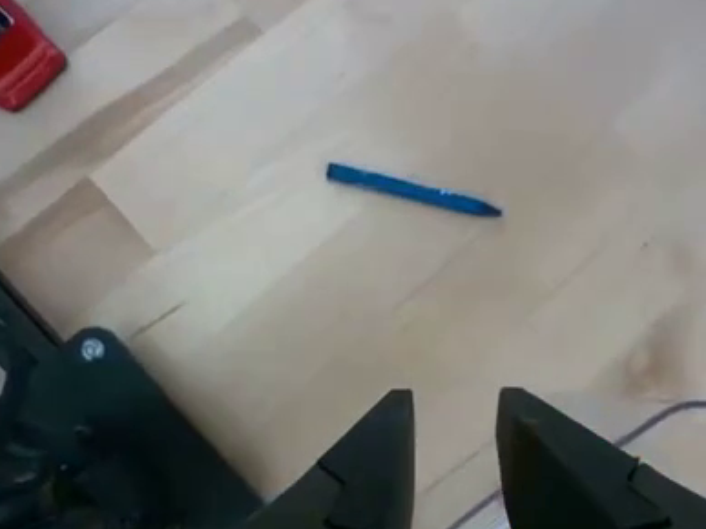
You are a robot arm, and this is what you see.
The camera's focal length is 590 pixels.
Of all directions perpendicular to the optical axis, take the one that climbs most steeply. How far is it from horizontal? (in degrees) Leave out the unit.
5
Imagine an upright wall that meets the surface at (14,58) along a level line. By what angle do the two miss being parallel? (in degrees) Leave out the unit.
64
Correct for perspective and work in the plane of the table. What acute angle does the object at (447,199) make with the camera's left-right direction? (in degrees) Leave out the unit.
13
